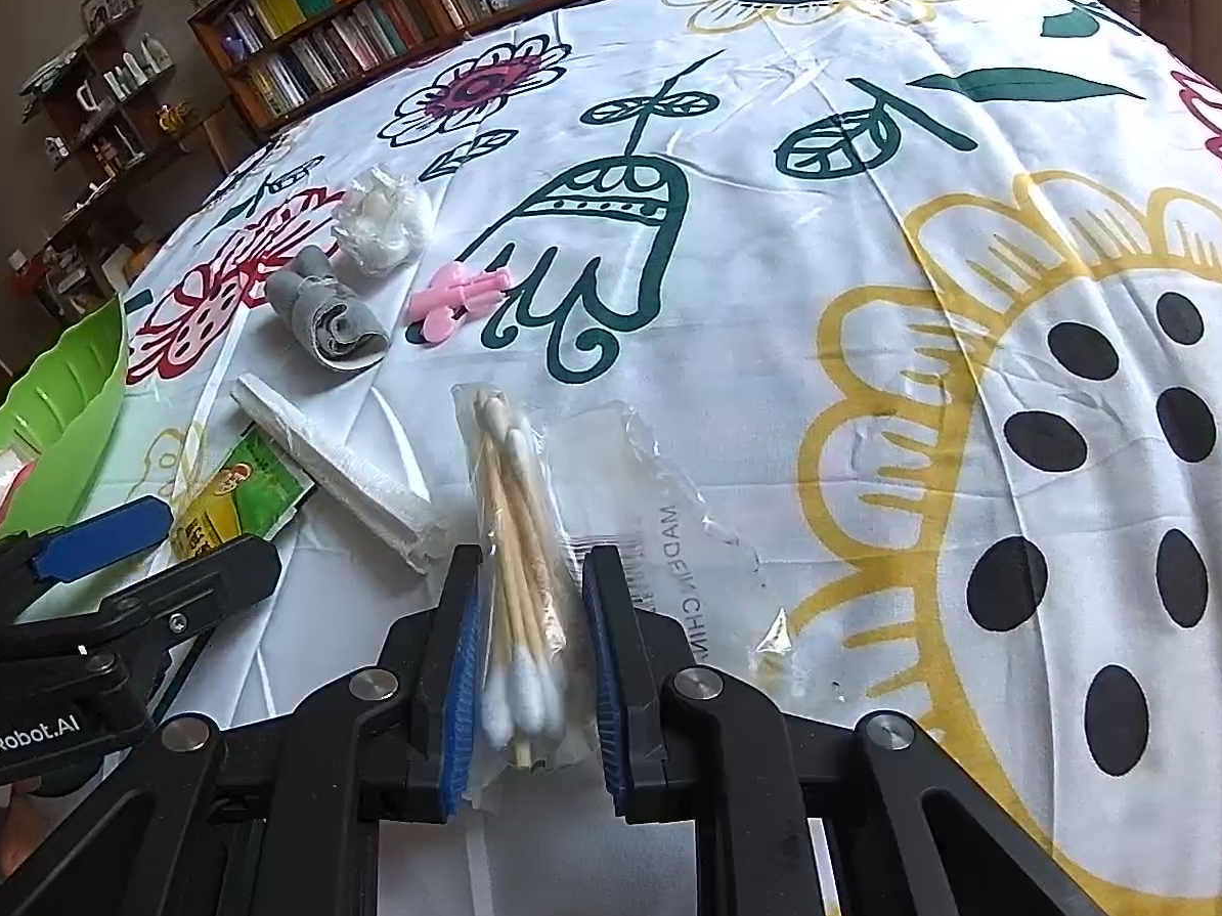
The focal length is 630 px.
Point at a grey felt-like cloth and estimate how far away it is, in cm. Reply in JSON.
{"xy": [307, 295], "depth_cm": 23.1}
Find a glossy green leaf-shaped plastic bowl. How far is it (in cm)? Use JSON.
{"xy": [62, 405], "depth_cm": 32.5}
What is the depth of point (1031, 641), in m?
0.083
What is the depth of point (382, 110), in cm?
46.2
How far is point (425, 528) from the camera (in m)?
0.146
